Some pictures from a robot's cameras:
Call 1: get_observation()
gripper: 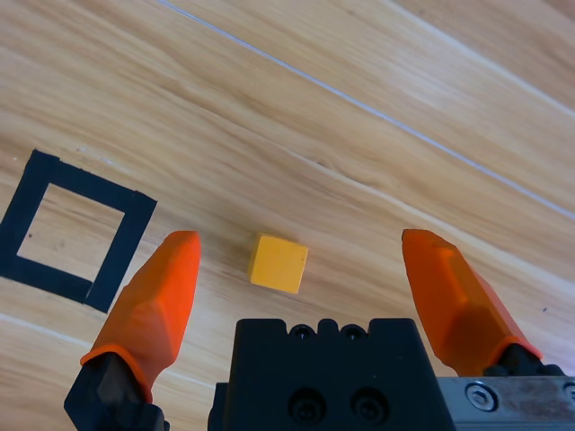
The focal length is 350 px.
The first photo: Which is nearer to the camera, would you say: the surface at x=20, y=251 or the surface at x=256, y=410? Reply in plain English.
The surface at x=256, y=410, it seems.
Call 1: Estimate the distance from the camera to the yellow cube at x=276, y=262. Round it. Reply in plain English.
Roughly 11in.
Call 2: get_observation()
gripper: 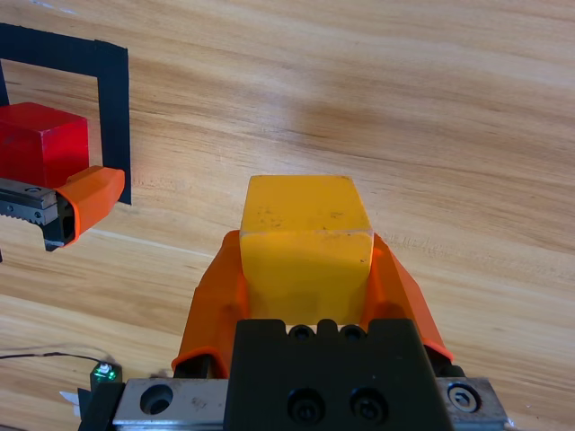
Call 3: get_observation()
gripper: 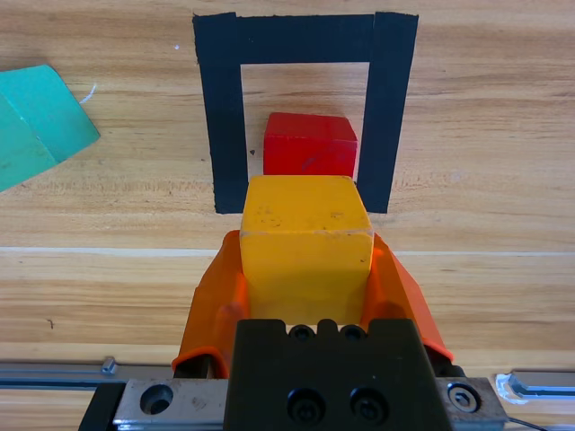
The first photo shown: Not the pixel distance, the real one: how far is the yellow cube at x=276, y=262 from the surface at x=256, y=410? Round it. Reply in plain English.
Estimated: 8in.
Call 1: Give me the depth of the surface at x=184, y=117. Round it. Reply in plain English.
Somewhere near 12in.
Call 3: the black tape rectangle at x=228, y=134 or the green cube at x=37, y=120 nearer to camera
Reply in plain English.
The nearer one is the green cube.
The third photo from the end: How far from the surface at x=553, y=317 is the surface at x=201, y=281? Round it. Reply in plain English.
~14in
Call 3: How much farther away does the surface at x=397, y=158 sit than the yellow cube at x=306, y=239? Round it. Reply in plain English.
My estimate is 3in.
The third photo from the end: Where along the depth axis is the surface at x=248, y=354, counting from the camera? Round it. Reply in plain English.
Estimated at 3in.
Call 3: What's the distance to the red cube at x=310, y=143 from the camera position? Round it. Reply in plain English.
6in from the camera.
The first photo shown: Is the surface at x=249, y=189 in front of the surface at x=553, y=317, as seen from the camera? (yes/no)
yes
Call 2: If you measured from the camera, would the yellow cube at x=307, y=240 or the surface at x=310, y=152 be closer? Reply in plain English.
The closer one is the yellow cube at x=307, y=240.
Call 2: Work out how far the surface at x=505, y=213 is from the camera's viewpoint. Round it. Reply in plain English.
Roughly 9in from the viewpoint.
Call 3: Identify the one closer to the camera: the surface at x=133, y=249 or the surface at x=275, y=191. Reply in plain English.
The surface at x=275, y=191 is nearer the lens.
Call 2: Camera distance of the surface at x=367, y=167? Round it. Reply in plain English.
It's 9in away.
